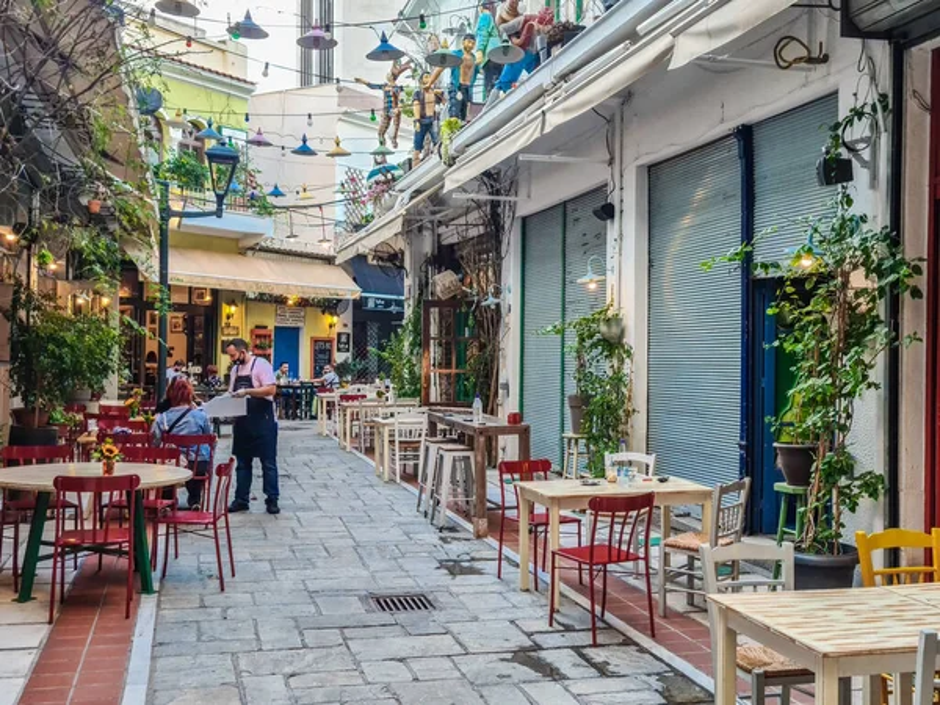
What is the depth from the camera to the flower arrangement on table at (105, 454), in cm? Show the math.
Edges: (97, 443), (113, 473)
Actual size across the view ≈ 22.5 cm
Apparent size = √((113 − 97)² + (473 − 443)²) = 34 px
Focal length ≈ 910 px
Distance from the camera = focal length × actual size / apparent size = 910 × 22.5 / 34 = 602.2 cm
